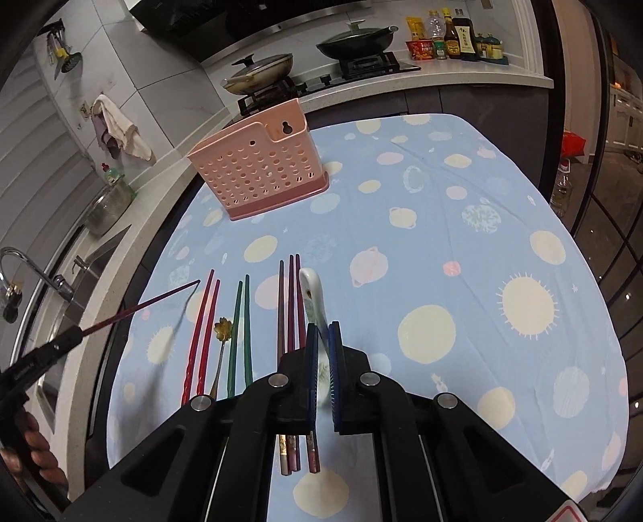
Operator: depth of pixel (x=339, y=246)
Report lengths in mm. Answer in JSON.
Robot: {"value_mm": 291}
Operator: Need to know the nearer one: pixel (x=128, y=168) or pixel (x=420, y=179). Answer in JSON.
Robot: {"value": "pixel (x=420, y=179)"}
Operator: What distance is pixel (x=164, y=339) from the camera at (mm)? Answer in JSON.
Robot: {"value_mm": 295}
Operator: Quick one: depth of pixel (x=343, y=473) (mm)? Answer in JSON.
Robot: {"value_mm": 144}
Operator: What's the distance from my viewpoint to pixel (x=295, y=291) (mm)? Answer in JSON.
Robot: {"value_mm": 273}
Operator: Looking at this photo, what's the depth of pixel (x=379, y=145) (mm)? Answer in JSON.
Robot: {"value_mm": 416}
